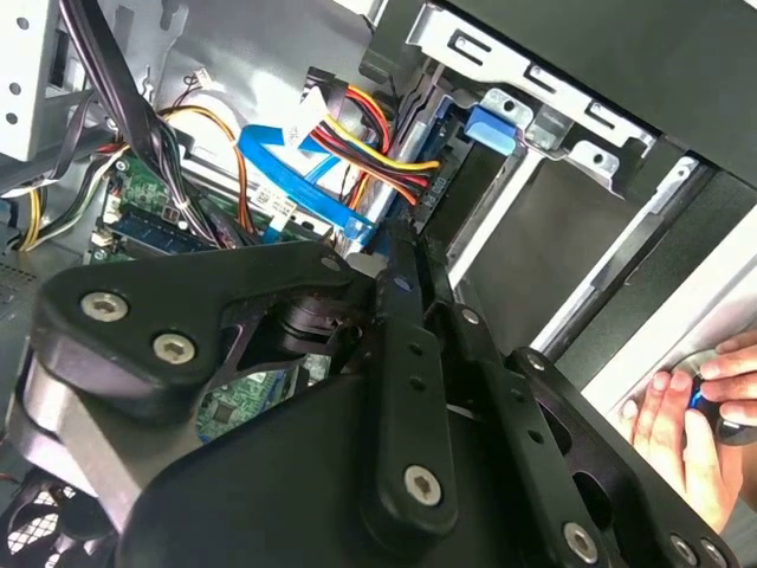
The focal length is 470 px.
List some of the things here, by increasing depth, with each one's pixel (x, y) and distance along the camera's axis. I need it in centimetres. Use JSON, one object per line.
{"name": "black cable bundle", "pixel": [148, 136], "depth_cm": 21.2}
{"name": "black cable bundle", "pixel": [75, 131], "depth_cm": 22.1}
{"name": "green circuit board", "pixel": [140, 187], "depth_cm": 31.0}
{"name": "black cable bundle", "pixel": [79, 200], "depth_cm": 31.3}
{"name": "green circuit board", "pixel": [98, 255], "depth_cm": 33.2}
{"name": "green circuit board", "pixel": [228, 407], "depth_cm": 40.1}

